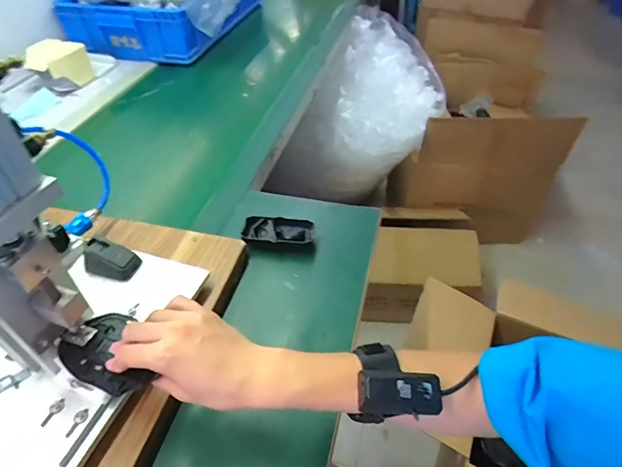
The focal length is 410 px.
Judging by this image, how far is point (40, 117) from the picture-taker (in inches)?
38.34

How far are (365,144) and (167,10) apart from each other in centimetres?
65.4

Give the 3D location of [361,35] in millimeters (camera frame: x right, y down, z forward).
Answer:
(177, -698, 1463)

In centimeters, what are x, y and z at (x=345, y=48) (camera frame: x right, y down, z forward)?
(11.7, -62.2, 139.7)

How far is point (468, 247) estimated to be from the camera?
1492 millimetres

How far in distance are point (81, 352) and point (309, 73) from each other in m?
0.962

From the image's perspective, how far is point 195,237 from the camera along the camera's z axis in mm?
623

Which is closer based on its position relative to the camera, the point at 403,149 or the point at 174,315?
the point at 174,315

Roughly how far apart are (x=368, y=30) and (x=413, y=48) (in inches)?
6.76

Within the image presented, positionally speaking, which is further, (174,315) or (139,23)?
(139,23)

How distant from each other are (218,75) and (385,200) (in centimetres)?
88.3

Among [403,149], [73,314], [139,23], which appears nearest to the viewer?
[73,314]

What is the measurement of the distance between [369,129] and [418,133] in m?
0.170

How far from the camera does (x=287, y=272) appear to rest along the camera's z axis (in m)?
0.609

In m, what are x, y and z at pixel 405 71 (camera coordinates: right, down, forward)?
(0.308, -0.528, 1.356)

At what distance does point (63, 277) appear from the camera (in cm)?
40.1

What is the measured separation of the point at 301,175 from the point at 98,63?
2.387 ft

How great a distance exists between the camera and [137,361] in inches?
14.38

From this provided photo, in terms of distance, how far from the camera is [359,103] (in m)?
1.307

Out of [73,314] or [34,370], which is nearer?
[73,314]

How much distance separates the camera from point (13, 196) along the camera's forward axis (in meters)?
0.288

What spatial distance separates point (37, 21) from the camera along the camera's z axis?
1122 mm

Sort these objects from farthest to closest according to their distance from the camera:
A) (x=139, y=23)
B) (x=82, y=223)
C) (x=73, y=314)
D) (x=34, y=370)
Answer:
(x=139, y=23), (x=82, y=223), (x=34, y=370), (x=73, y=314)
